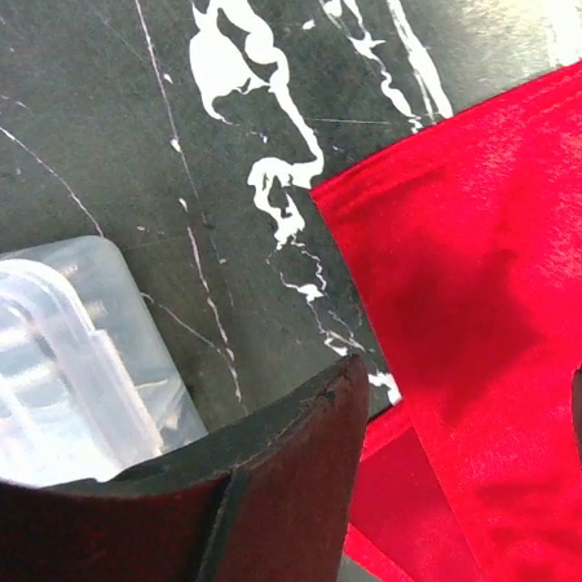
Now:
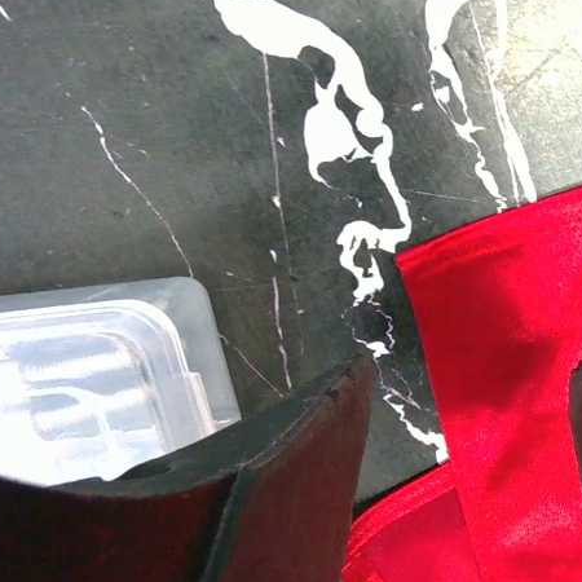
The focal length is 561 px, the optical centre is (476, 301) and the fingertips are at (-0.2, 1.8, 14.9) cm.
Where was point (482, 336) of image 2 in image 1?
[416, 268]
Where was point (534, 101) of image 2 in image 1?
[435, 5]
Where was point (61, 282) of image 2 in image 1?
out of view
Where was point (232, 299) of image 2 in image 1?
[148, 255]
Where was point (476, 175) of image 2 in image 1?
[384, 94]
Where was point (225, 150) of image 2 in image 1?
[109, 94]
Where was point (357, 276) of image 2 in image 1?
[275, 217]
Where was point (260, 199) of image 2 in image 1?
[158, 144]
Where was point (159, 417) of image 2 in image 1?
[71, 388]
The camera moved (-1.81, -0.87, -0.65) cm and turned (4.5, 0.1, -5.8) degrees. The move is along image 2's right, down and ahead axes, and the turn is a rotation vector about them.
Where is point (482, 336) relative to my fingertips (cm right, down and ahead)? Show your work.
Same point in image 1: (416, 268)
Lens distortion: small
With the camera's turn undone = (416, 268) rotated by (-4.5, -0.1, 5.8) degrees = (417, 306)
Shift in x = 417 - 482 = -65 px
Pixels from centre = 417 - 476 = -59 px
Depth = (focal length * move right - pixels from centre * move ahead) / shift = (561 * (-1.81) - (-59) * (-0.65)) / (-65) = (-1015.41 - 38.35) / (-65) = -1053.76 / (-65) = 16.2 cm
Right of the camera = (x - centre x) * depth / focal length = (482 - 476) * 16.2 / 561 = 0.2 cm
Down from the camera = (y - centre y) * depth / focal length = (336 - 301) * 16.2 / 561 = 1.0 cm
Offset = (right, down, depth) - fingertips = (0.2, 1.0, 16.2) - (-0.2, 1.8, 14.9) = (0.4, -0.8, 1.3) cm
Between the fingers? maybe
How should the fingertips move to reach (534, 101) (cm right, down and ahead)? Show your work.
Same point in image 1: (435, 5)
Lens distortion: small
With the camera's turn undone = (435, 5) rotated by (-4.5, -0.1, 5.8) degrees = (462, 57)
Shift in x = 462 - 534 = -72 px
Pixels from centre = 462 - 476 = -14 px
Depth = (focal length * move right - pixels from centre * move ahead) / shift = (561 * (-1.81) - (-14) * (-0.65)) / (-72) = (-1015.41 - 9.1) / (-72) = -1024.51 / (-72) = 14.2 cm
Right of the camera = (x - centre x) * depth / focal length = (534 - 476) * 14.2 / 561 = 1.5 cm
Down from the camera = (y - centre y) * depth / focal length = (101 - 301) * 14.2 / 561 = -5.1 cm
Offset = (right, down, depth) - fingertips = (1.5, -5.1, 14.2) - (-0.2, 1.8, 14.9) = (1.7, -6.9, -0.7) cm
Between the fingers? no
